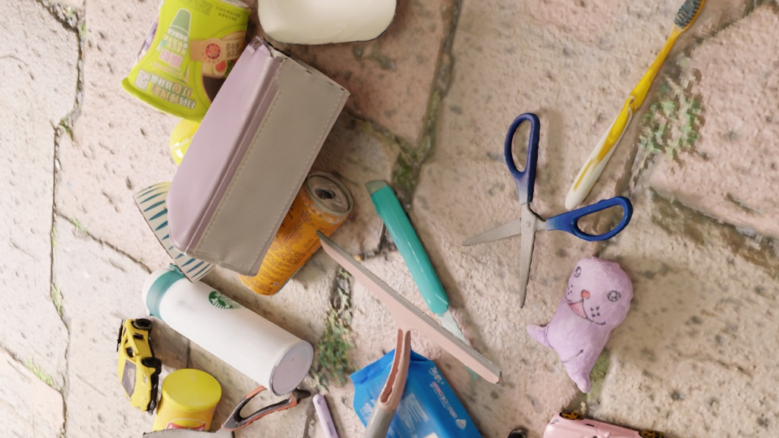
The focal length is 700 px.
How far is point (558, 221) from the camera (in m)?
0.590
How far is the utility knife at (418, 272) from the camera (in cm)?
67.8
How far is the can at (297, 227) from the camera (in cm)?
72.4
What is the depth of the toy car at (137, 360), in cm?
88.5
